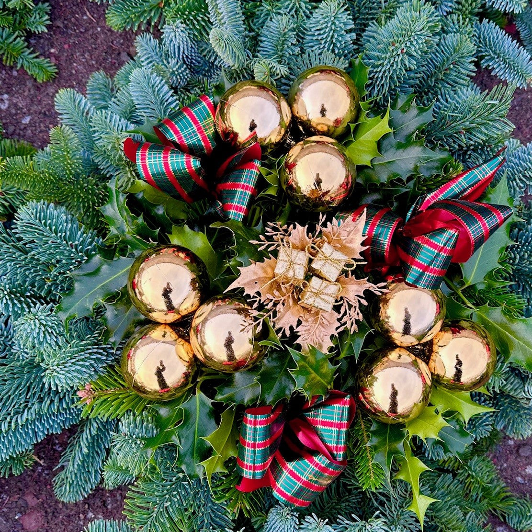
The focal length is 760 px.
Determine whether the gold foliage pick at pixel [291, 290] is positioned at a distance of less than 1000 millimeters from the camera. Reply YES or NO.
YES.
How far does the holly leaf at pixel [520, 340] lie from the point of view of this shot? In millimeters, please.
Maybe 550 millimeters.
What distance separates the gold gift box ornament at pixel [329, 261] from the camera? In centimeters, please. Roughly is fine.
48 centimeters or so.
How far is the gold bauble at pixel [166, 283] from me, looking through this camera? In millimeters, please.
Its depth is about 500 millimeters.
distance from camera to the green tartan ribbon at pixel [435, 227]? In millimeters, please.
512 millimeters, roughly.
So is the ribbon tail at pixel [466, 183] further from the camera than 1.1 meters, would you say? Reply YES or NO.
NO.
